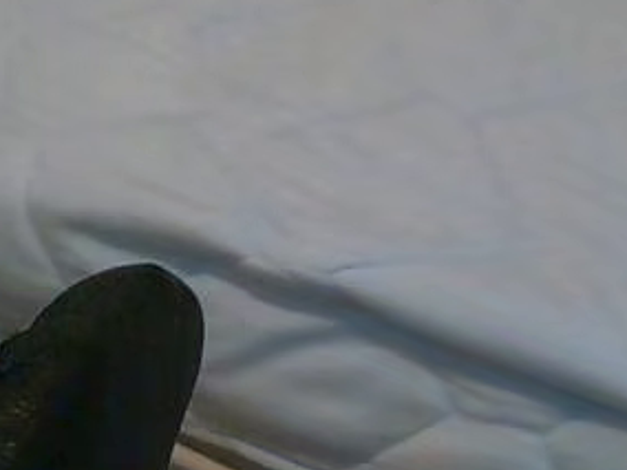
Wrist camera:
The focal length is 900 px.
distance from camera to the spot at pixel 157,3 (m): 0.556
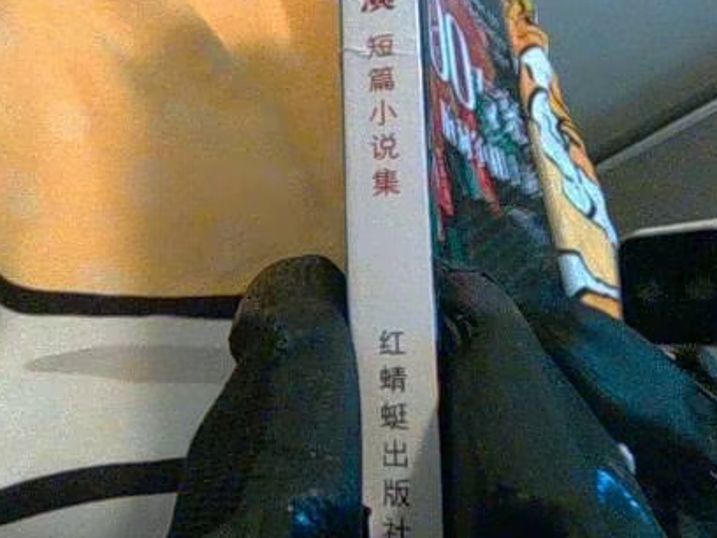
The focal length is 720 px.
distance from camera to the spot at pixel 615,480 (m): 0.066
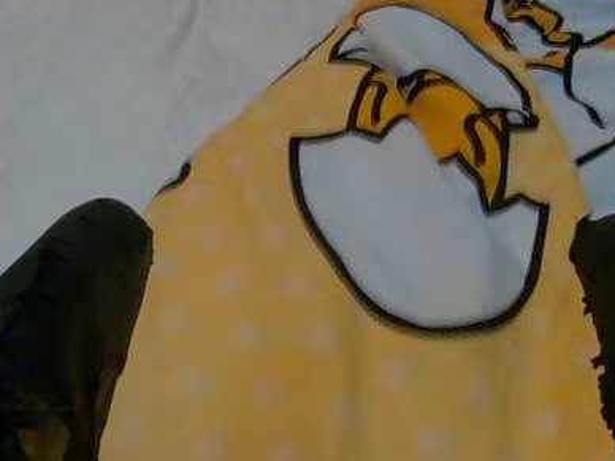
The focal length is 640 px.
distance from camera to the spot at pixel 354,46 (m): 0.364
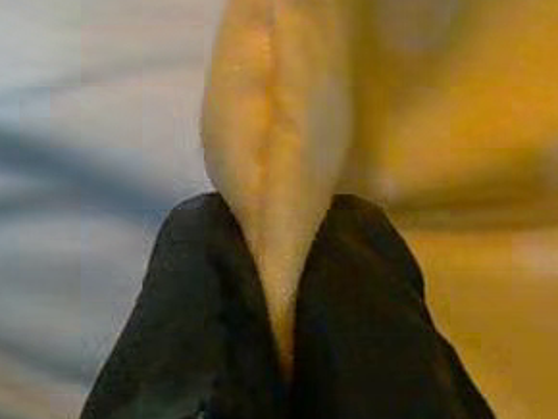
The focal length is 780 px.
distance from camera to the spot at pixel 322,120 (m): 0.077
